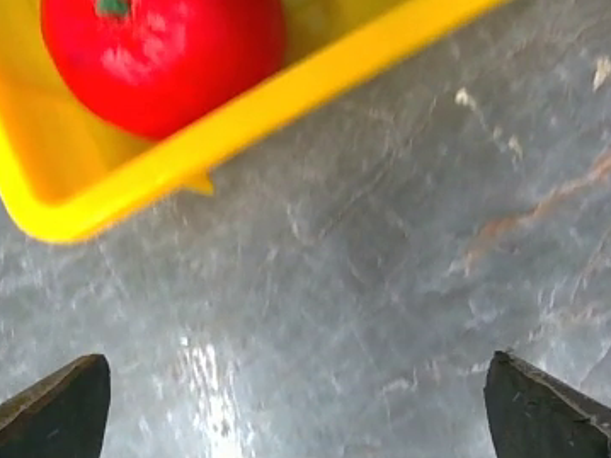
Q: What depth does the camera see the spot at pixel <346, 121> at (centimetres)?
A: 25.6 centimetres
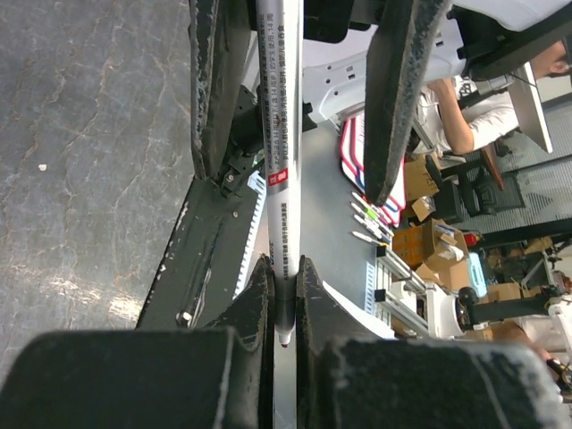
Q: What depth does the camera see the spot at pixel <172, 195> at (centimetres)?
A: 44.7 centimetres
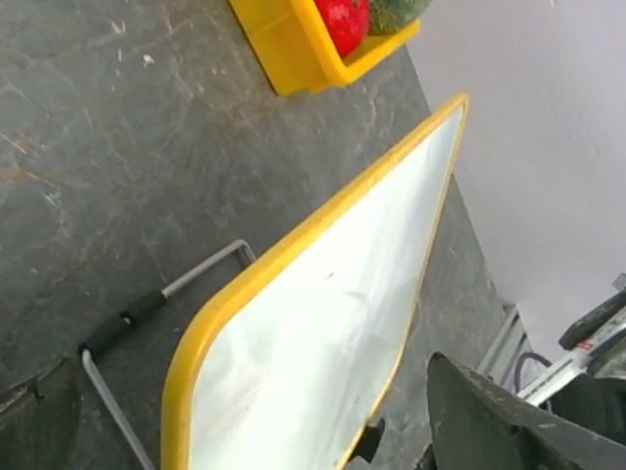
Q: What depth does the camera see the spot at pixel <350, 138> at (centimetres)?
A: 59.2 centimetres
